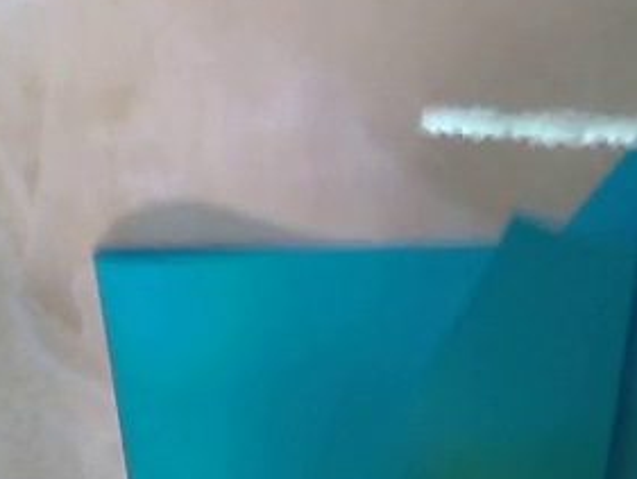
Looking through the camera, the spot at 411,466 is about 9 cm away.
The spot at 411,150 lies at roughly 9 cm from the camera.
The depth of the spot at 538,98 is 8 cm.
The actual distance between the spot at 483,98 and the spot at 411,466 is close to 4 cm.
